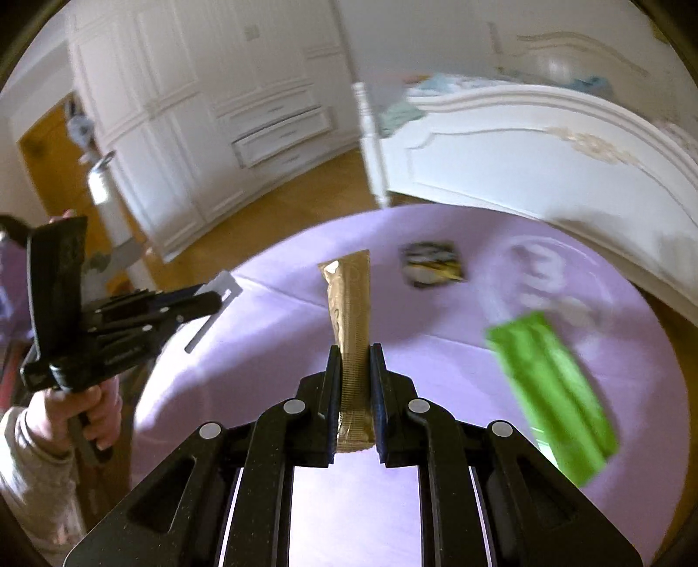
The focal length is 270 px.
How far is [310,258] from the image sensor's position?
31.9 centimetres

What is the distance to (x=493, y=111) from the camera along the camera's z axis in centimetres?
64.5

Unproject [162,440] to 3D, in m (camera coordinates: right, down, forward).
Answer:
(-0.180, 0.141, 0.181)

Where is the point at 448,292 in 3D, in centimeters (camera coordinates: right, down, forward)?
(9.2, 0.1, 24.5)

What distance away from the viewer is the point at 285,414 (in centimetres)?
7.3

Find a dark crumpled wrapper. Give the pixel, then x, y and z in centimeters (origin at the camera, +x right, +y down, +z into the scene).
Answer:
(432,264), at (8.5, -2.8, 27.2)

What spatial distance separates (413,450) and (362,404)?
0.04 meters

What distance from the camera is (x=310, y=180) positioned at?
2.00 m

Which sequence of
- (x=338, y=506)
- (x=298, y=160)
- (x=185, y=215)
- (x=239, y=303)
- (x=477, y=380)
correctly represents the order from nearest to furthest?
(x=338, y=506) < (x=477, y=380) < (x=239, y=303) < (x=185, y=215) < (x=298, y=160)

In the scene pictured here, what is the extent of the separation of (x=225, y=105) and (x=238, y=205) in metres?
0.81

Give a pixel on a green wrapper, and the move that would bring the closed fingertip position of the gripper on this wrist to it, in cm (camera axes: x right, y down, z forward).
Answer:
[554, 393], offset (15.2, 3.9, 2.0)

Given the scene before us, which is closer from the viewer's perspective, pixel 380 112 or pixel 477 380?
pixel 477 380

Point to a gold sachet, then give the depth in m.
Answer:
(349,305), 0.118 m

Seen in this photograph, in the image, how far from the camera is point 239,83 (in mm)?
1408

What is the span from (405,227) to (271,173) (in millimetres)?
1990

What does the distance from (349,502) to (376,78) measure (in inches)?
115.76

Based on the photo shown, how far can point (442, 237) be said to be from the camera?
11.61 inches

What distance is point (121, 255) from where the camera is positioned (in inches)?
22.89

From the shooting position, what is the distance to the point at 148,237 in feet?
4.91

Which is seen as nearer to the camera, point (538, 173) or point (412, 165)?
point (538, 173)
